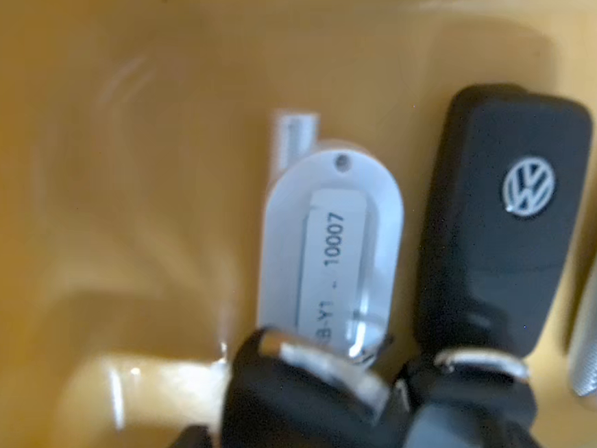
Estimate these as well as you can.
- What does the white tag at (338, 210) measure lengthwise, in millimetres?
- 30 mm
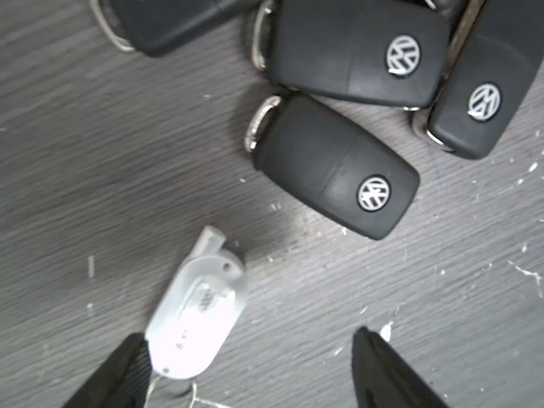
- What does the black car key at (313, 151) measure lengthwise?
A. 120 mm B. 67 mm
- B
